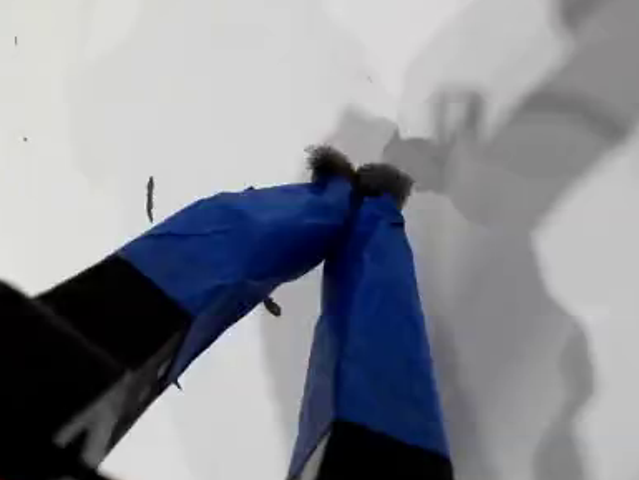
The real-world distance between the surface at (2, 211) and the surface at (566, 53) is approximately 18.4 cm.
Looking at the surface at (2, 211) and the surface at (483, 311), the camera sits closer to the surface at (483, 311).
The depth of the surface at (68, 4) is 23.6 cm.
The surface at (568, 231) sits 16.6 cm from the camera.
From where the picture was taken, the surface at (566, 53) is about 16.1 cm away.
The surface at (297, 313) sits 20.9 cm from the camera.
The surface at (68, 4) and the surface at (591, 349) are 17.0 cm apart.
